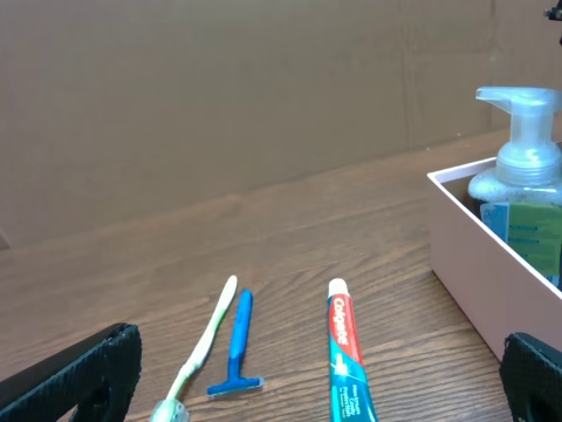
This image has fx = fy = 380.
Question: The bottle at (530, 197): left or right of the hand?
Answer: Right

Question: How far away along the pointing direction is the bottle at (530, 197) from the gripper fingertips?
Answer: 16 cm

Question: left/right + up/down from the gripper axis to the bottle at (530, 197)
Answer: 14 cm to the right and 3 cm down

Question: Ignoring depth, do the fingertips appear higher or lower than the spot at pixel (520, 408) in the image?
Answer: Higher

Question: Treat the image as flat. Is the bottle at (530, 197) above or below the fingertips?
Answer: Above

